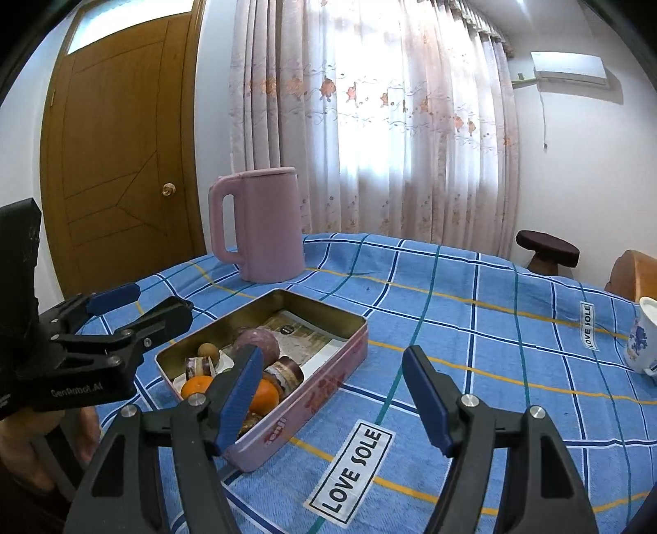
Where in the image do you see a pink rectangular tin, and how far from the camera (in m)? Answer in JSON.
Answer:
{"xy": [329, 380], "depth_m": 0.223}

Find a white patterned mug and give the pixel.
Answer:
[643,337]

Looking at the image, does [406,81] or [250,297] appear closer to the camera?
[250,297]

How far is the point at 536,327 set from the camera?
11.47 inches

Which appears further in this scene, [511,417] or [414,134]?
[414,134]

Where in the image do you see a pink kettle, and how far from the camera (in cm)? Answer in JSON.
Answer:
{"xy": [263, 224], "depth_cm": 43.8}

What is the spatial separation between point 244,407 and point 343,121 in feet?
4.085

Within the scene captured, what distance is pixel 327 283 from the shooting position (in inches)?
18.21

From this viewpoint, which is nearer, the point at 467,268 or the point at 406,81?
the point at 467,268

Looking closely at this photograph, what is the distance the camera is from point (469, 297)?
375 mm

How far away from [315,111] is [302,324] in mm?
1038

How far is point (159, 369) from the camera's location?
0.647ft

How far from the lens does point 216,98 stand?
75.9cm

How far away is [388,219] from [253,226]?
1.040m

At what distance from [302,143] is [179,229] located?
661 mm

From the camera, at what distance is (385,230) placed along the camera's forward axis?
136.3 cm

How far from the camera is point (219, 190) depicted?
1.255 ft

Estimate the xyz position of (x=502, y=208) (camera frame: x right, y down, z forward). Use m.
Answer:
(1.507, -0.658, 1.776)

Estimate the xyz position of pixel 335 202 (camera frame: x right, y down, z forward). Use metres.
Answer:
(0.021, -0.371, 1.130)

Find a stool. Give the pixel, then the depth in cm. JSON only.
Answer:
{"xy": [546, 247], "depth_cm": 135.2}

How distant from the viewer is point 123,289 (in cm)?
17.1

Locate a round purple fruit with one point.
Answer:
(259, 343)
